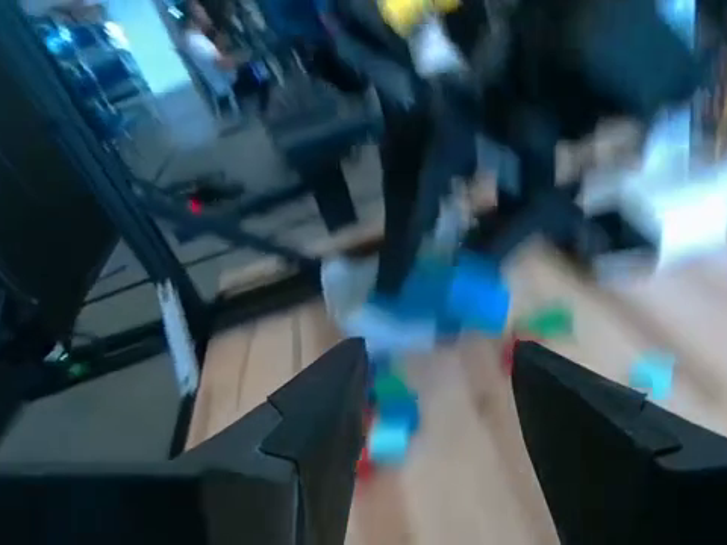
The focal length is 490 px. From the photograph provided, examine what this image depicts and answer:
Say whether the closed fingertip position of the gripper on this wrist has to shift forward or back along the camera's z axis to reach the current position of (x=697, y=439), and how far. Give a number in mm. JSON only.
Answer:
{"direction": "back", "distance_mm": 49}

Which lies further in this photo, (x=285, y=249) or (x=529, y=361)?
(x=285, y=249)

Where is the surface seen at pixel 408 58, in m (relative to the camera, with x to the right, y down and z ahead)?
(0.019, -0.090, 0.206)

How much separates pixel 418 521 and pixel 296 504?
15.27 inches

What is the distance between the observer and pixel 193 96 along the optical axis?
4.208 meters

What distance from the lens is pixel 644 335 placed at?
480 millimetres

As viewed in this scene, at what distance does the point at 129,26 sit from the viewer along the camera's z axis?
4227mm

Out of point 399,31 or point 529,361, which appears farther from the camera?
point 399,31

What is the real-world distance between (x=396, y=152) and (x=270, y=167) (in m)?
0.908

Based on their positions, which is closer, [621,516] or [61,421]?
[621,516]

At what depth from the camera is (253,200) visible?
987mm

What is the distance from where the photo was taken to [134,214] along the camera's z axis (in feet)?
2.052

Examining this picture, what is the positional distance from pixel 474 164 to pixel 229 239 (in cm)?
48.9

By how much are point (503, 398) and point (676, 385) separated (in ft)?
0.506

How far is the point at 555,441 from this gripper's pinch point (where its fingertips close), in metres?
0.032

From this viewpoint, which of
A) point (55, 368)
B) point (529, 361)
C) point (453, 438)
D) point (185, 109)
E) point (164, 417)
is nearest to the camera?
point (529, 361)

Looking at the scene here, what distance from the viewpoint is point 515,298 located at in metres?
0.590

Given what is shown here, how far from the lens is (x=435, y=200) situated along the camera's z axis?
204 mm

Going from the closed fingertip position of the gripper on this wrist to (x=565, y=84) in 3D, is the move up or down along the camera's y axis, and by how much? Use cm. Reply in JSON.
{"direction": "up", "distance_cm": 9.4}

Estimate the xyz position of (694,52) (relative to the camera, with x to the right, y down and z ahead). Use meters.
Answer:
(0.119, -0.079, 0.168)

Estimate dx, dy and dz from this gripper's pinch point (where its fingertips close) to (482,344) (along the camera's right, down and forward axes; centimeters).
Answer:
(11.8, 6.2, 43.9)

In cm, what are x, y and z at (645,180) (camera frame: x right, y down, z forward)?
(37.1, -12.0, 62.1)

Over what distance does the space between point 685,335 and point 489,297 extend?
1.181 feet

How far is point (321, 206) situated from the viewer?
104.9 centimetres

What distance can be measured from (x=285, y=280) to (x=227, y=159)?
1.852ft

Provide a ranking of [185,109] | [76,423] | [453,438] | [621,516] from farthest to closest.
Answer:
1. [185,109]
2. [76,423]
3. [453,438]
4. [621,516]

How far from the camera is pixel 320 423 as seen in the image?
71mm
